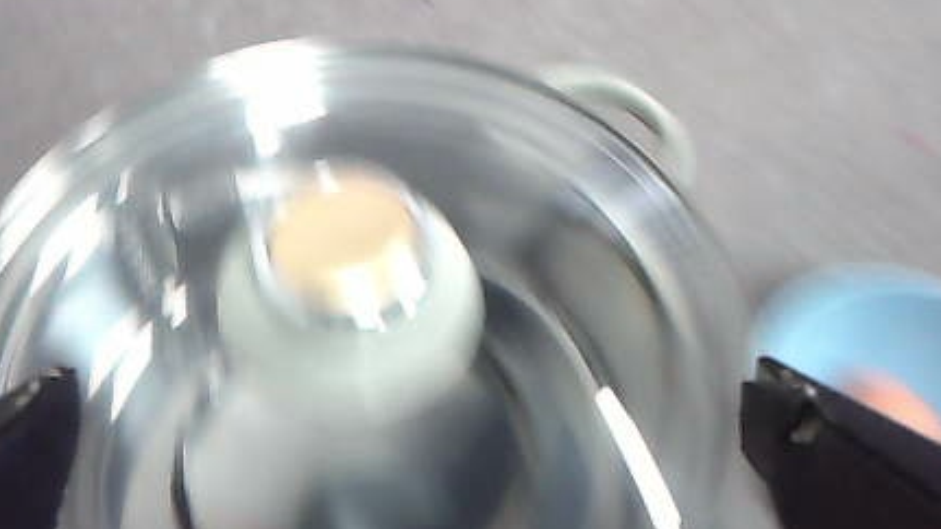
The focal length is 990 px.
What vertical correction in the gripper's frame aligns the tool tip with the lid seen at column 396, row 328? It's 2 in down.
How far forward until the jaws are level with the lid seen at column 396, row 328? 5 in in the pointing direction.
